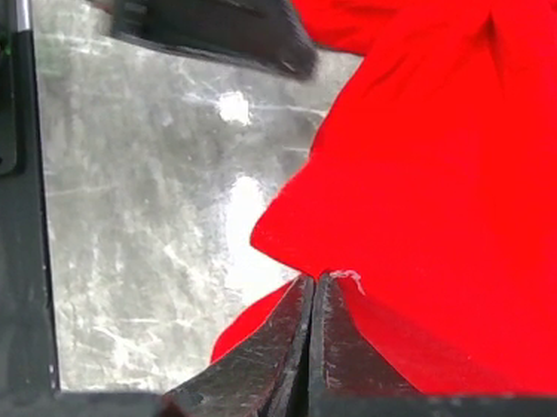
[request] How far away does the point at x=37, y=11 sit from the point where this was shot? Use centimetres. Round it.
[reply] Roughly 49 centimetres from the viewpoint.
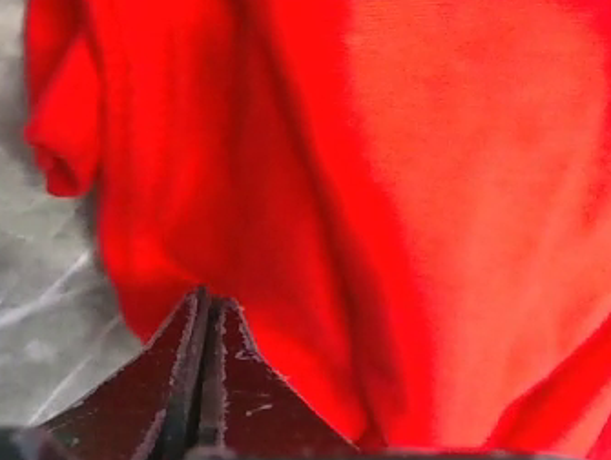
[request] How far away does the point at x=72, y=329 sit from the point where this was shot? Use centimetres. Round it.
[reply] Roughly 16 centimetres from the viewpoint.
